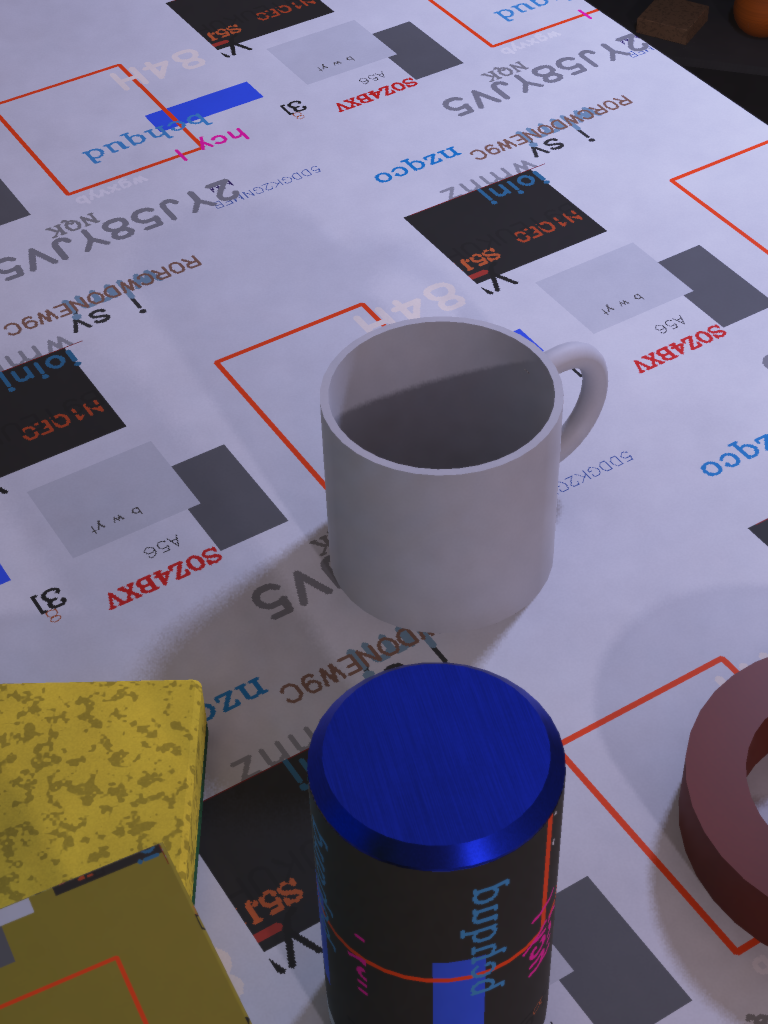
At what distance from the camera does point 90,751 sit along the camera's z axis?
1.874 feet

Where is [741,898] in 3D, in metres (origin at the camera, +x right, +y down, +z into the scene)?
(0.109, 0.118, 0.541)

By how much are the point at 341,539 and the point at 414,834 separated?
0.714ft

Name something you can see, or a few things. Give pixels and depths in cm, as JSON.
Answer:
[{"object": "mug", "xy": [448, 418], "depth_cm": 67.6}]

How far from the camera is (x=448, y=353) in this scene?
0.654m

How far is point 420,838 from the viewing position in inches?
16.93

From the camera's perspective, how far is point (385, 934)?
0.454 metres

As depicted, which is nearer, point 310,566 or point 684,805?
point 684,805

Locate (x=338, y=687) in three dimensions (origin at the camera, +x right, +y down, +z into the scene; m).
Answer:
(-0.016, 0.062, 0.623)

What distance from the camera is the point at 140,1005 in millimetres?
348

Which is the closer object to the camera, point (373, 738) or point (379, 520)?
point (373, 738)

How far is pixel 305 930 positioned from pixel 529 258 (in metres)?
0.360

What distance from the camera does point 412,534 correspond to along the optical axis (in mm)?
607

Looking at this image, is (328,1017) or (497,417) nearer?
(328,1017)

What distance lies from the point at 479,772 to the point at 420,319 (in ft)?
0.797

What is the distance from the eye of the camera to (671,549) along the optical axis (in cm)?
66.8

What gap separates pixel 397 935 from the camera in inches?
17.79

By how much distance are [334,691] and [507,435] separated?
0.122 metres
